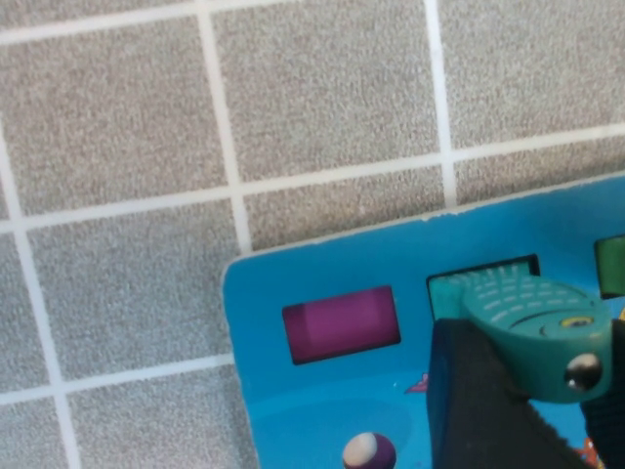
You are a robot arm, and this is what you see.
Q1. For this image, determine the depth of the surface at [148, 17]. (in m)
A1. 0.130 metres

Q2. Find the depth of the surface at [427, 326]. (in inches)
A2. 5.3 inches

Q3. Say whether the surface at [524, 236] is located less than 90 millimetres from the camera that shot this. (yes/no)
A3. no

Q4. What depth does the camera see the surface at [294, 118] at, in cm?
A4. 13.4 centimetres

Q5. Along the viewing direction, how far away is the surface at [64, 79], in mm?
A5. 131 millimetres

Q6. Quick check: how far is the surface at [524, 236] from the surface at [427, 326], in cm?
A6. 2.9 centimetres

